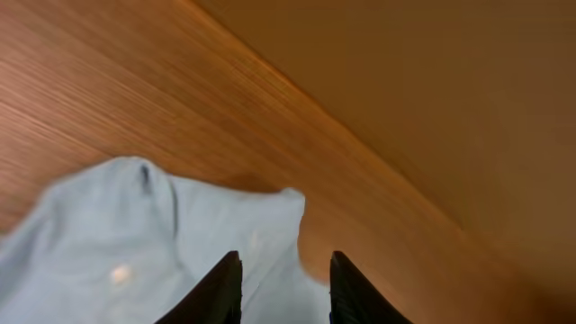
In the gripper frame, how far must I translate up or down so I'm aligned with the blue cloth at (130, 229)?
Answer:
Down 8.3 cm.
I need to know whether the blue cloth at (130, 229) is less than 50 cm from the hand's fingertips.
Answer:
Yes.
